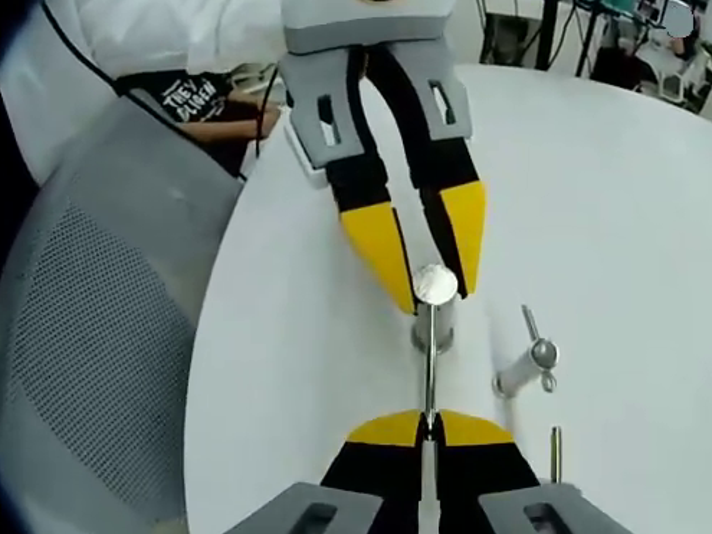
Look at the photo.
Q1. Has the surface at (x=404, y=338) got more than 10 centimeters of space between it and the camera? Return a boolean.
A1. True

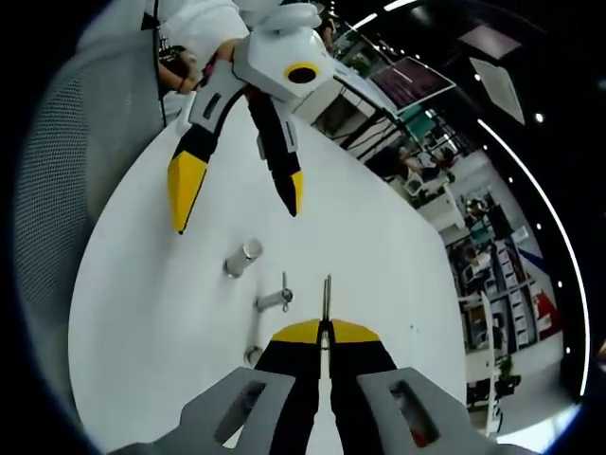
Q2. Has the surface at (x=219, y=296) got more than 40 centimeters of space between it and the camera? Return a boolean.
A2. False

